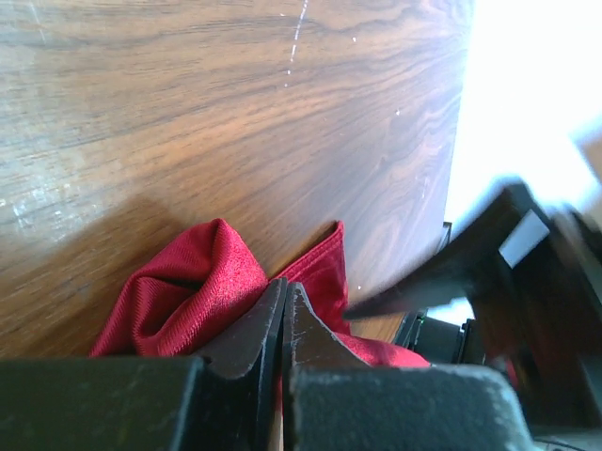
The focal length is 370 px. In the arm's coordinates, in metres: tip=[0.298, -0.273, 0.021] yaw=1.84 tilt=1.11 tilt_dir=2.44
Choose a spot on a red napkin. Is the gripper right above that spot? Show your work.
Red napkin: pixel (205, 279)
Going straight down, the gripper lands at: (256, 280)
Error right in the picture ≈ -0.044 m
Error up in the picture ≈ 0.022 m
Picture right, in the arm's axes = (cos(yaw), sin(yaw)) = (cos(1.84), sin(1.84)) = (-0.266, 0.964)
Picture up, in the arm's axes = (-sin(yaw), cos(yaw)) = (-0.964, -0.266)
Move = error right × picture right + error up × picture up = -0.044 × (-0.266, 0.964) + 0.022 × (-0.964, -0.266) = (-0.010, -0.048) m
New position = tip + move = (0.298, -0.273) + (-0.010, -0.048) = (0.288, -0.321) m
Length of the move = √((-0.010)² + (-0.048)²) = 0.049 m
Lined up (within 0.02 m)? 0.049 ≥ 0.02, so no
